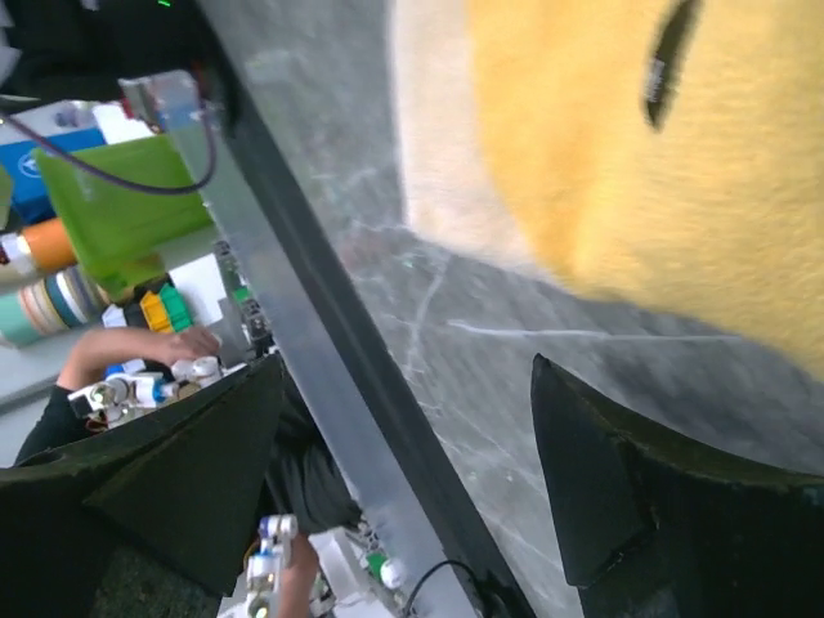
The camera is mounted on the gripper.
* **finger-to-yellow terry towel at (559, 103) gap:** 8.4 cm.
